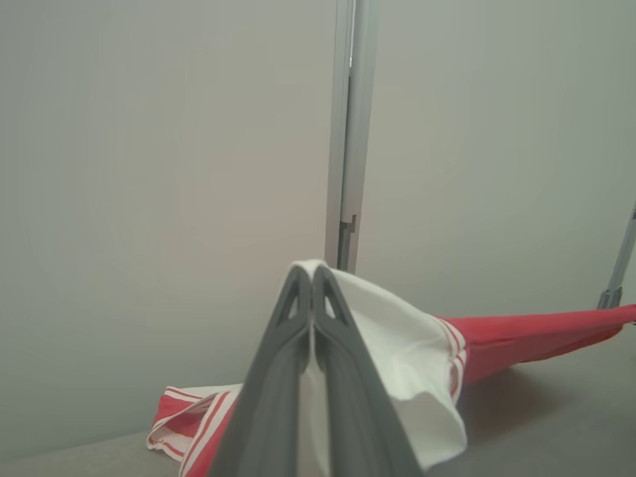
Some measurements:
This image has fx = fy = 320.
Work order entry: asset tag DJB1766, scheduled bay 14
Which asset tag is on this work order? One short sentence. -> The asset tag is DJB1766.
From the camera, how far is the point at (294,47) in m? -> Roughly 0.488m.
Give me the difference in range between the metal post seen at (352,132) and the point at (16,174), the first being farther. I need it in m. -> Roughly 0.181m.
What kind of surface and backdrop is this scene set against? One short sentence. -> It's a plain grey surface with a pale, plain panel or wall behind it.
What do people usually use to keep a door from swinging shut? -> a doorstop
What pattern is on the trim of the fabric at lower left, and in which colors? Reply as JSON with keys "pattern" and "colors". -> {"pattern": "stripes", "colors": ["red", "white"]}
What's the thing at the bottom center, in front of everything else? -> grey gripper jaws
